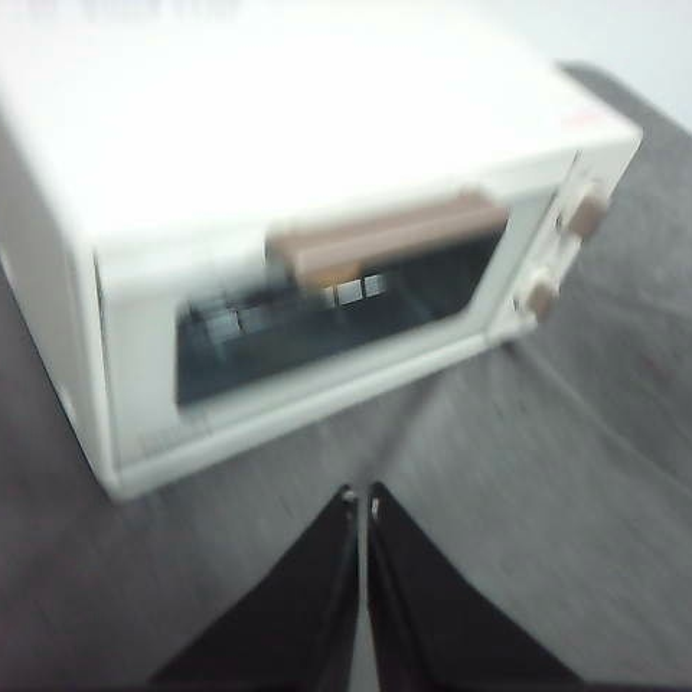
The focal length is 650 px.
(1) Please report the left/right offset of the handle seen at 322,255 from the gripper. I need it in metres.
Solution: left 0.019 m
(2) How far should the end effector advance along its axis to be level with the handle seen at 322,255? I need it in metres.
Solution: around 0.176 m
